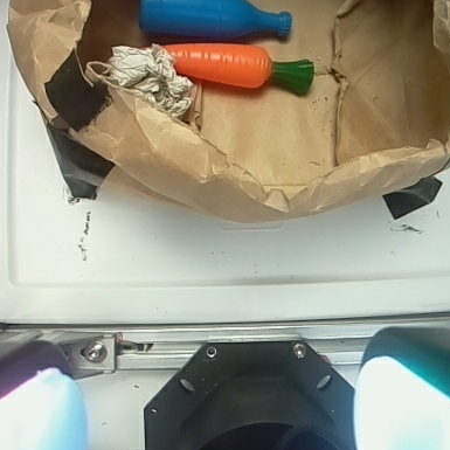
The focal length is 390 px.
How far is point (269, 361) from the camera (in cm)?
25.5
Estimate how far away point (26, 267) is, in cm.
28.4
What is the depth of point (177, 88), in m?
0.246
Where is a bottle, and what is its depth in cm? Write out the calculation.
Location: (172, 7)
Edges: (141, 5), (291, 22)
Apparent size = sqrt((291 - 141)^2 + (22 - 5)^2) = 151 px
Actual size: about 10.9 cm
Depth = focal length * actual size / apparent size = 390 * 10.9 / 151 = 28.2 cm
